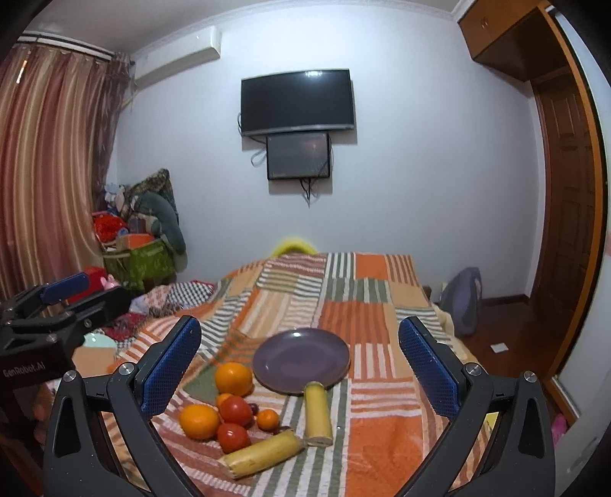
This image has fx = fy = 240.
Input: Need to know the nearer one: the small orange located at (223, 397) or the spot at (148, 113).
Output: The small orange located at (223, 397) sits closer.
Input: the spot at (359, 130) further from lens than the spot at (223, 233)
Output: No
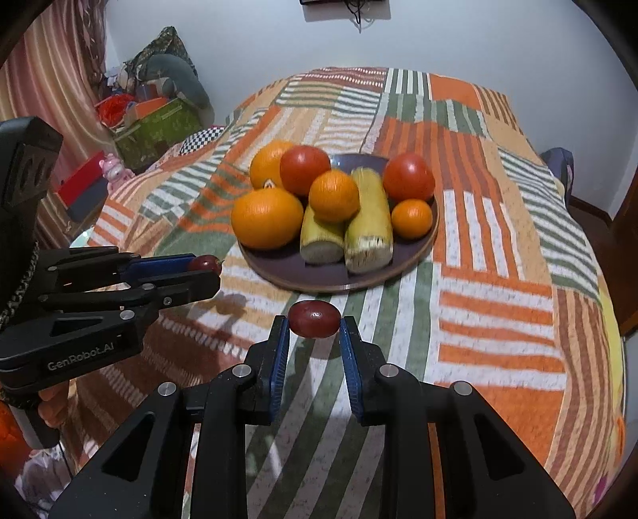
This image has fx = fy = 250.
Input: Need to know the nearer one: the spot at (201, 82) or the plate located at (279, 276).
Output: The plate located at (279, 276) sits closer.
Input: the spot at (387, 151) further from lens than the spot at (398, 248)
Output: Yes
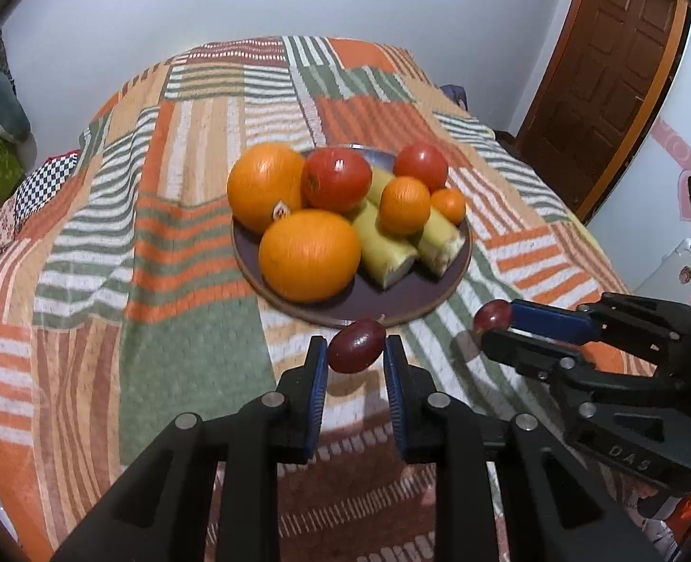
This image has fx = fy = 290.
Input: Need to know the nearer one: the dark purple plate located at (395, 306) or the spot at (378, 136).
Output: The dark purple plate located at (395, 306) sits closer.
Input: the spot at (142, 98) further from lens than the red grape located at (357, 347)
Output: Yes
